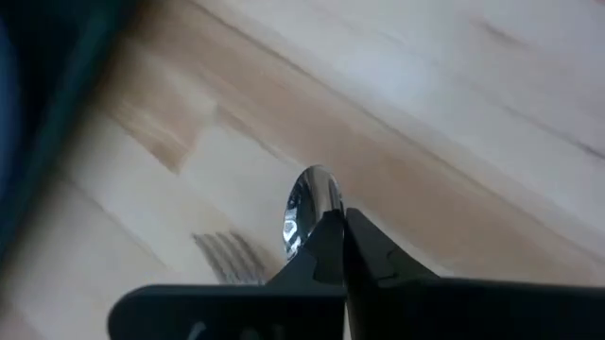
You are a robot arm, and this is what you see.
Tell me how much more distant the point at column 198, row 252 is than the point at column 440, row 84. (Unit: cm) No need to be exact.
4 cm
What's the range from the camera to the point at column 533, row 219, in cm? No need to be exact.
12 cm
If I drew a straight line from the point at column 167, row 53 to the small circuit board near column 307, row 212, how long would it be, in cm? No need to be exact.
I don't see the small circuit board anywhere in the frame.
Give the pixel coordinates of the fork.
column 227, row 257
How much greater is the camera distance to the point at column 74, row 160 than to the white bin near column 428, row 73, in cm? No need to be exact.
There isn't a white bin in this view.
